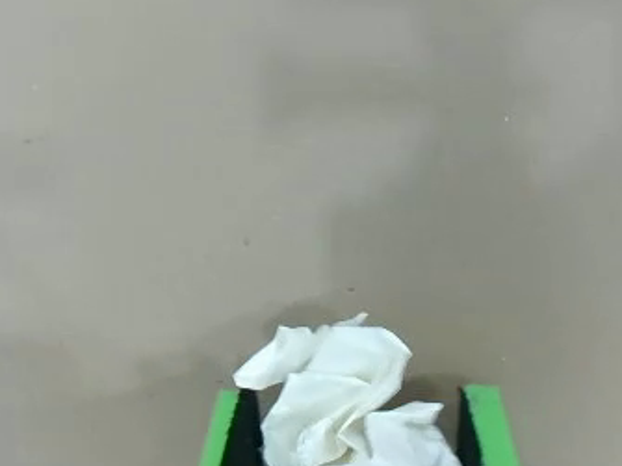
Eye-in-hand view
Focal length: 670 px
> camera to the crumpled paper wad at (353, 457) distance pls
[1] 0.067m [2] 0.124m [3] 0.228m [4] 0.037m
[2] 0.124m
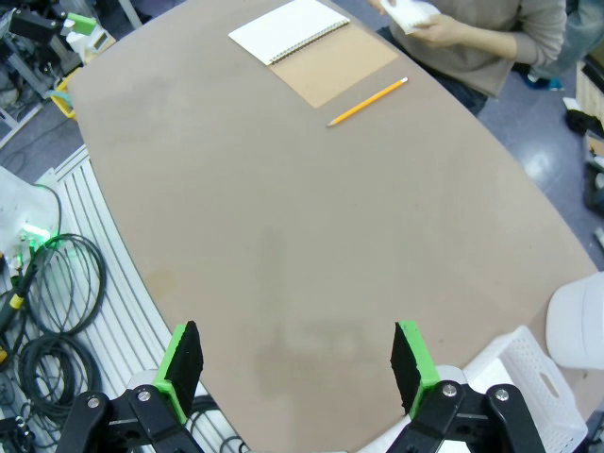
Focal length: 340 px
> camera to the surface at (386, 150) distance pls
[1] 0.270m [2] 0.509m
[2] 0.509m
